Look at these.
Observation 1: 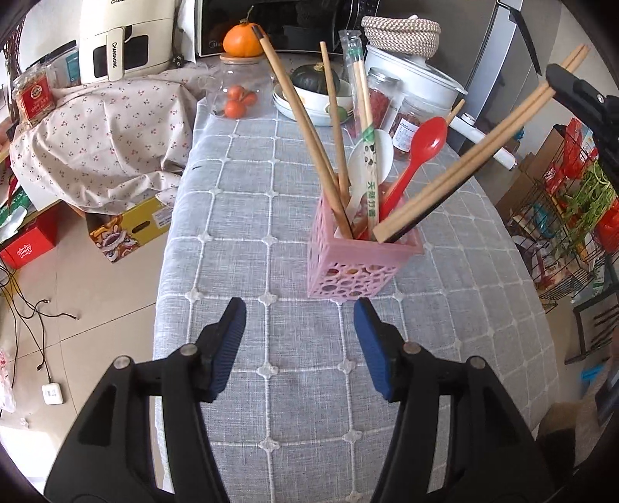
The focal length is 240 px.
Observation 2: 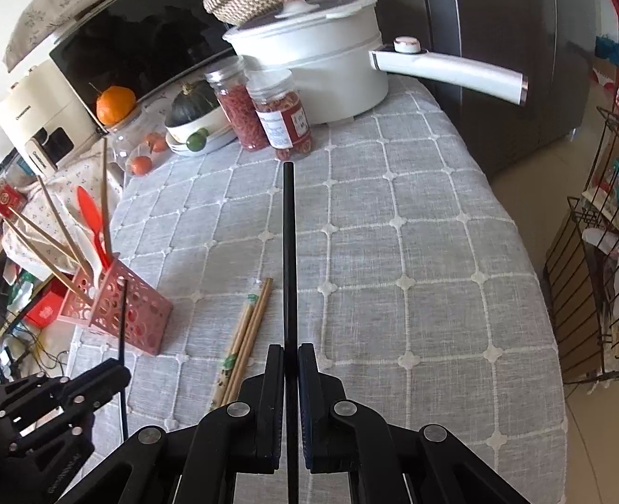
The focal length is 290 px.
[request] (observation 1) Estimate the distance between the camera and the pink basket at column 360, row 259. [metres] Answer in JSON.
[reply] {"value_m": 0.174}
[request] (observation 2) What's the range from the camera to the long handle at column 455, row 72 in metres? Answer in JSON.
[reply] {"value_m": 0.274}
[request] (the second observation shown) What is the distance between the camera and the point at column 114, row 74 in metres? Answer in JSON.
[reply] {"value_m": 0.410}
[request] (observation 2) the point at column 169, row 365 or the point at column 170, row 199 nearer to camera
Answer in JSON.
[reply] {"value": "point at column 169, row 365"}
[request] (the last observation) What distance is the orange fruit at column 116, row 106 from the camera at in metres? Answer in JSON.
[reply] {"value_m": 0.381}
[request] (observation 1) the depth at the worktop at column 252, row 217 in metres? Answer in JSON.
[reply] {"value_m": 0.278}
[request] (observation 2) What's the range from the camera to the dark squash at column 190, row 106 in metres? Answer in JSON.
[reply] {"value_m": 0.410}
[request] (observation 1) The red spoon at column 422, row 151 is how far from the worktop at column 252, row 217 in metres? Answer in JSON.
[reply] {"value_m": 0.198}
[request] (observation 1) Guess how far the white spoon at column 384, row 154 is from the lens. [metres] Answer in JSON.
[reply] {"value_m": 0.173}
